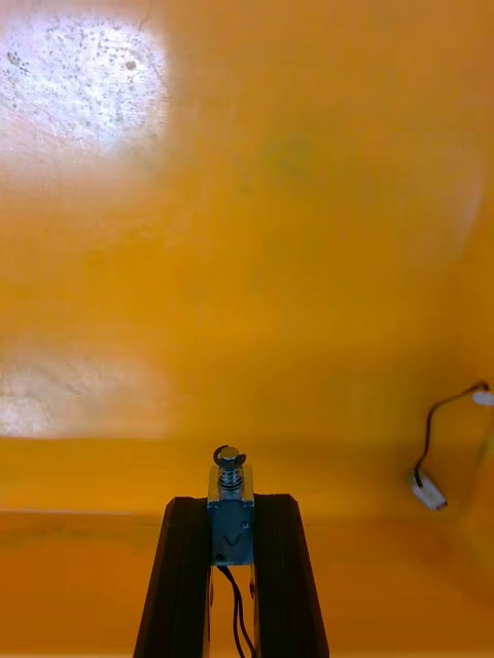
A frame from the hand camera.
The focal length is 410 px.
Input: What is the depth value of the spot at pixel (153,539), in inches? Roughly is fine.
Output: 8 in
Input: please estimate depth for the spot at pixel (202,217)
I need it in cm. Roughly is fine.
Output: 16 cm
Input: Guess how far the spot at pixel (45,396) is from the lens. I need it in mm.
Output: 190 mm
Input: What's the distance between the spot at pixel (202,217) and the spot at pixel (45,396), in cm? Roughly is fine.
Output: 11 cm
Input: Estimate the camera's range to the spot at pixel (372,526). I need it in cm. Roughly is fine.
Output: 22 cm
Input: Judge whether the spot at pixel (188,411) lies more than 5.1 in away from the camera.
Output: Yes
